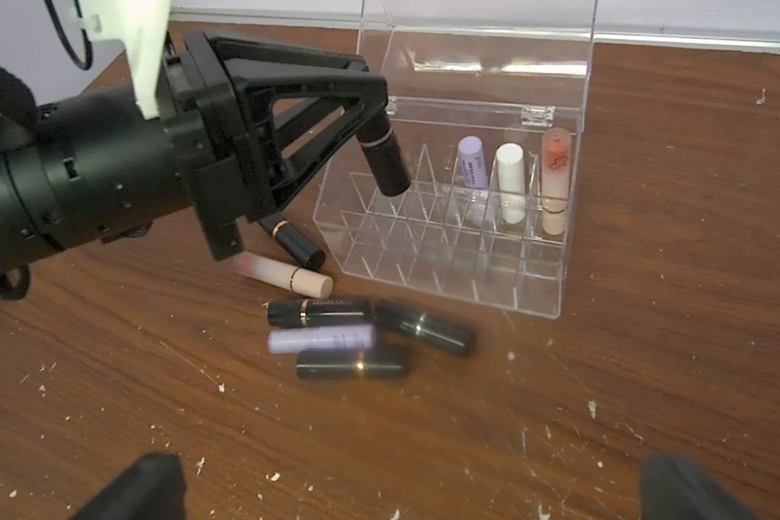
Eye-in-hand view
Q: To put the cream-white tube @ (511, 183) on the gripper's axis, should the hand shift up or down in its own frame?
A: down
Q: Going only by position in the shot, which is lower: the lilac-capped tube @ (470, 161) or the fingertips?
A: the fingertips
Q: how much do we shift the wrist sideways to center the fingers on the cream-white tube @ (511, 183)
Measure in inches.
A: right by 3.4 in
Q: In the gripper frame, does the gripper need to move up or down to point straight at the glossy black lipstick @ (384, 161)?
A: down
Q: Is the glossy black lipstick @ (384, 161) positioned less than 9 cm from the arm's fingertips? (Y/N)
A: N
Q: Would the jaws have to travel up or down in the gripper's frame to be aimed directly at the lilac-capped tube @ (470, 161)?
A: down
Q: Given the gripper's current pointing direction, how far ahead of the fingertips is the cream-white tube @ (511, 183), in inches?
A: about 10.7 in
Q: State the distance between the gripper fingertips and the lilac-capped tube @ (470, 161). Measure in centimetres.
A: about 29.2 cm
